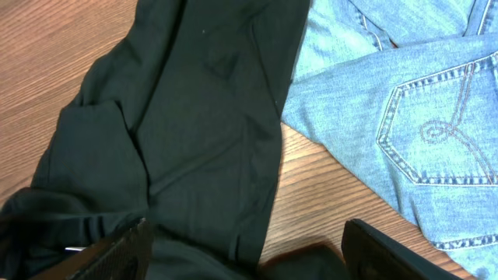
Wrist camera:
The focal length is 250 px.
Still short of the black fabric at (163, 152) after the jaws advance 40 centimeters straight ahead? nope
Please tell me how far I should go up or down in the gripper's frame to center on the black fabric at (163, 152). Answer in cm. You'd move 8.3 centimeters down.
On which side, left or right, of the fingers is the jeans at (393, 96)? Confirmed: right.
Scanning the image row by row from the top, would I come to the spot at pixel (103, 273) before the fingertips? Nope.
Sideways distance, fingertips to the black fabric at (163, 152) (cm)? About 11.1 centimeters to the left.
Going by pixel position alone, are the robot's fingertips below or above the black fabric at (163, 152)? The robot's fingertips appear below the black fabric at (163, 152) in the image.
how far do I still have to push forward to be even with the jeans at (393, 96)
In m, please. It's 0.203 meters.
